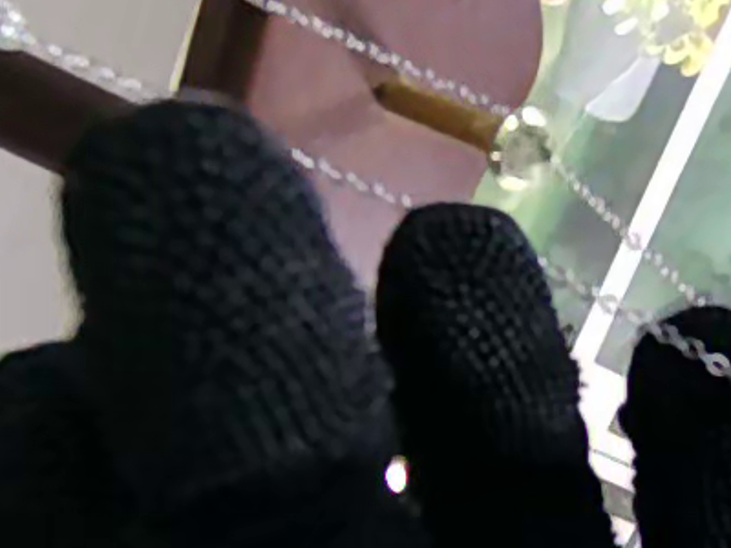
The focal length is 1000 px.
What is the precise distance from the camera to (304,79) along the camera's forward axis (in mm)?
140

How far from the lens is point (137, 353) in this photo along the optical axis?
0.074 metres

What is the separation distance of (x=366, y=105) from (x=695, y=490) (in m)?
0.073

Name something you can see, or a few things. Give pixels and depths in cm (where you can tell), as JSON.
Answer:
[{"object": "thin silver necklace", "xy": [265, 0]}, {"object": "brass peg", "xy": [444, 110], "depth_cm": 15.2}]

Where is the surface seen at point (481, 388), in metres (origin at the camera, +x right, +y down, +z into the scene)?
(0.012, 0.011, 0.097)

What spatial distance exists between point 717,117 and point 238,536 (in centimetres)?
51.1

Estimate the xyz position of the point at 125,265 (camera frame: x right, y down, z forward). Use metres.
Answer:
(-0.016, 0.000, 0.075)

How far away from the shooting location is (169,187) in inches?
2.98

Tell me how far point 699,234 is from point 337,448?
501 mm

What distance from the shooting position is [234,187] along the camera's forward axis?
0.076 metres

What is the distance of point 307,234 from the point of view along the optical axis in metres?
0.078

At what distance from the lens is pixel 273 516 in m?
0.071

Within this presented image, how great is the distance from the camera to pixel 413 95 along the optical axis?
0.487 ft

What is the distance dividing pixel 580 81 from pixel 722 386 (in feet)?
1.494

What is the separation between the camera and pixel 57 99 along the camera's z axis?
0.535ft
